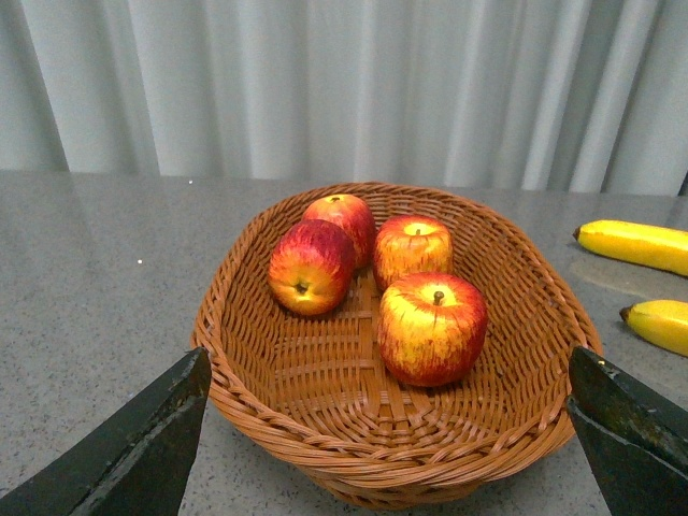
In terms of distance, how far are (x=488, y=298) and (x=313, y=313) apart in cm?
14.5

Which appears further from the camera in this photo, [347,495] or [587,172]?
[587,172]

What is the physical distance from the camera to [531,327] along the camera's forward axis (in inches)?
11.46

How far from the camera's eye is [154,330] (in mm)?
345

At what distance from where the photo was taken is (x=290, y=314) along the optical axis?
0.346m

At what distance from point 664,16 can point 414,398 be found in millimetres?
628

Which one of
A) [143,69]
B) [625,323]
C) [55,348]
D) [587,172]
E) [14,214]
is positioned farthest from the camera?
[587,172]

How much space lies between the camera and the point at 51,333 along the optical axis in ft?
1.114

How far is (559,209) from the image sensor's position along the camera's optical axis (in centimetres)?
59.5

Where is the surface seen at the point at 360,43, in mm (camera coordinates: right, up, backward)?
(22, 296, -572)

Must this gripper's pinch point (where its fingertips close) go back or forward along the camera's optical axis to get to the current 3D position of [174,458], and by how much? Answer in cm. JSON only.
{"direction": "back", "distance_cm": 1.9}

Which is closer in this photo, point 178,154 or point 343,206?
point 343,206

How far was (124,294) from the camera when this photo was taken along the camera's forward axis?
15.39 inches

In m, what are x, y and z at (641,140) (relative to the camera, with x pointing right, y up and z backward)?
(0.446, 0.186, -0.638)

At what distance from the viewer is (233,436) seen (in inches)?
10.14

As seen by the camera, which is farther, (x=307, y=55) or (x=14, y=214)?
(x=307, y=55)

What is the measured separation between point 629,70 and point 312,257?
55.2 centimetres

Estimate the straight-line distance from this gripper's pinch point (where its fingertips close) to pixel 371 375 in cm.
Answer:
19.8

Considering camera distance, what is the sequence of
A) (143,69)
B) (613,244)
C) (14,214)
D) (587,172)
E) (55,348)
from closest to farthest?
(55,348), (613,244), (14,214), (143,69), (587,172)

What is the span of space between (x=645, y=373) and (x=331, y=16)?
55.8 cm

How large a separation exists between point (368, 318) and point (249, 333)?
10.3 centimetres

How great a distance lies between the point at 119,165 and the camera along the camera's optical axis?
70.2 centimetres

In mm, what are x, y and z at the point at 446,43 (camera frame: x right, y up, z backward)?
(143, 307, -592)

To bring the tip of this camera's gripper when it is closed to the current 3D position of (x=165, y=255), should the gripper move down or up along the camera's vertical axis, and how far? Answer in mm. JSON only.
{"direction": "up", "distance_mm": 31}

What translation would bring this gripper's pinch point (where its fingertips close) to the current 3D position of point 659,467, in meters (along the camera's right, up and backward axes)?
(0.045, -0.013, 0.029)

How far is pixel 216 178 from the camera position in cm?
67.5

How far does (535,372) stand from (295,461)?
0.537ft
